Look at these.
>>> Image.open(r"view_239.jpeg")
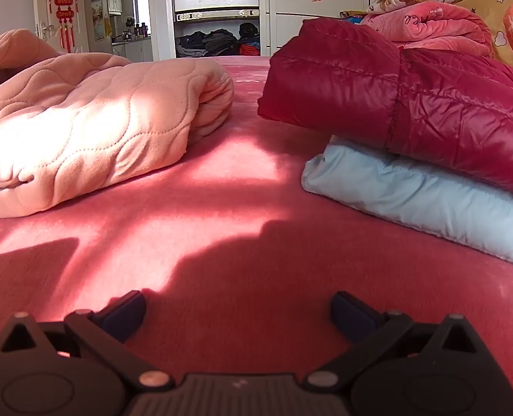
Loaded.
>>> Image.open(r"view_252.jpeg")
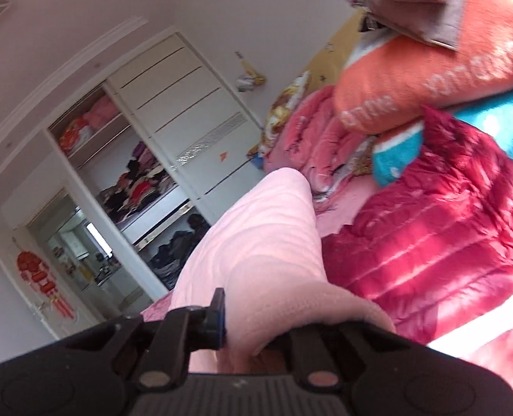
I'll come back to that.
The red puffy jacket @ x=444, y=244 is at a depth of 26.9 cm.
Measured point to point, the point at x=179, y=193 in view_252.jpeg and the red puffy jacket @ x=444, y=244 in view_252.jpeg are 238.2 cm apart.
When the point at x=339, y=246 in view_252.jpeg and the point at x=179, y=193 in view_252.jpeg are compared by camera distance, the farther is the point at x=179, y=193 in view_252.jpeg.
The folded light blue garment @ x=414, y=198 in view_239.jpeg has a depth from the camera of 15.7 cm.
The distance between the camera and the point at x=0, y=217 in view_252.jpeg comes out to 225.9 cm.
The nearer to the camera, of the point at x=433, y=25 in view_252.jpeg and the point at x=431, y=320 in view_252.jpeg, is the point at x=431, y=320 in view_252.jpeg.
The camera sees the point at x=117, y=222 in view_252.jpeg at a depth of 237.3 cm.
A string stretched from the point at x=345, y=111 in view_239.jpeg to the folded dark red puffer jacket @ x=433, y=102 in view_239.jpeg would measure 5.2 cm.
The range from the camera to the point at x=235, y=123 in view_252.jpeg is 250.9 cm.
